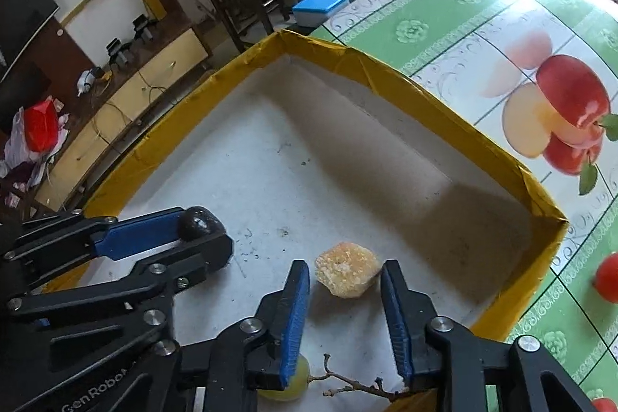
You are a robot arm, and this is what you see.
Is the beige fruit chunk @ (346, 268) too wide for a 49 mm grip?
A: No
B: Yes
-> A
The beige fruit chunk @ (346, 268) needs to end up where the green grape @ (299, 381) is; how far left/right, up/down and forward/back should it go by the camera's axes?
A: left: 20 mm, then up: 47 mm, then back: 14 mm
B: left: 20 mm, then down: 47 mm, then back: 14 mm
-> B
